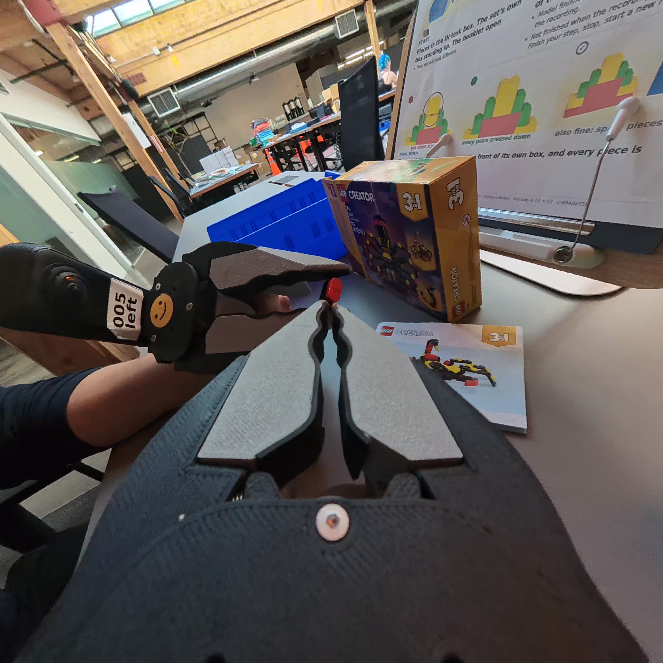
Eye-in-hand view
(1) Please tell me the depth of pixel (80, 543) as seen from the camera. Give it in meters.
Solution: Roughly 0.404 m.
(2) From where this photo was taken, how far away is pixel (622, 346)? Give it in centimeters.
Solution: Roughly 20.7 cm.
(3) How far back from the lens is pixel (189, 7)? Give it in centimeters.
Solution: Roughly 484.3 cm.
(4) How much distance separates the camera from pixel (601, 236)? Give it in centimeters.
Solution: Roughly 18.9 cm.
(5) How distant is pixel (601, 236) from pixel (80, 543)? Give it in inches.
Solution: Roughly 27.4 in.
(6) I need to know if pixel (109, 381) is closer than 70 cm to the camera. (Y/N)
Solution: Y.
